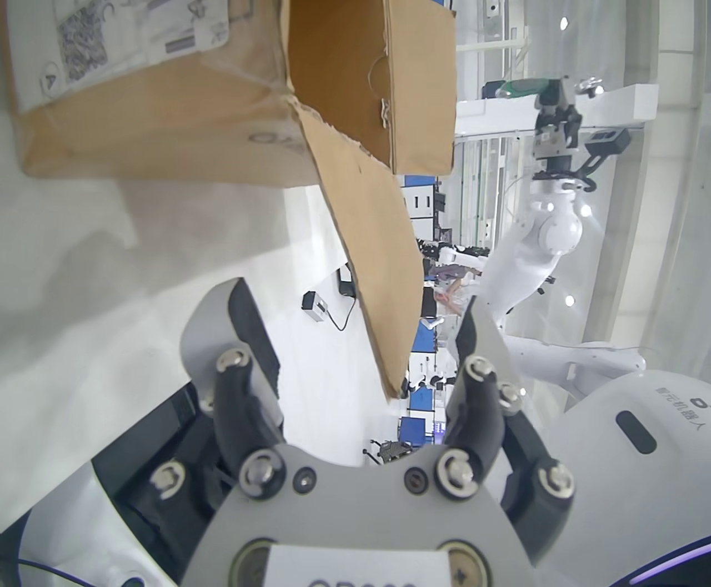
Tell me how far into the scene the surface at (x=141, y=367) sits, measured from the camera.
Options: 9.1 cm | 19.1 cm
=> 19.1 cm
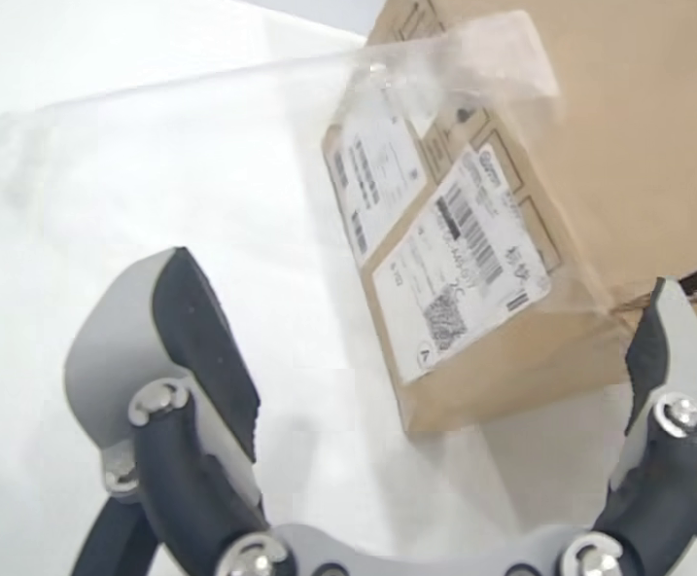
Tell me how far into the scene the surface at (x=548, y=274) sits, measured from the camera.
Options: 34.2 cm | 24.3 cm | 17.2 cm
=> 17.2 cm
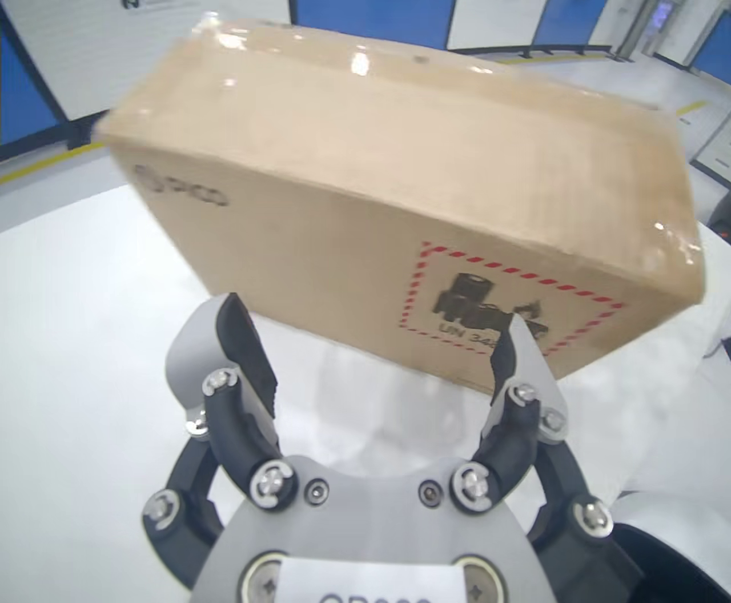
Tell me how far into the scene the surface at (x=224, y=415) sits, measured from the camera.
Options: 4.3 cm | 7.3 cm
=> 7.3 cm
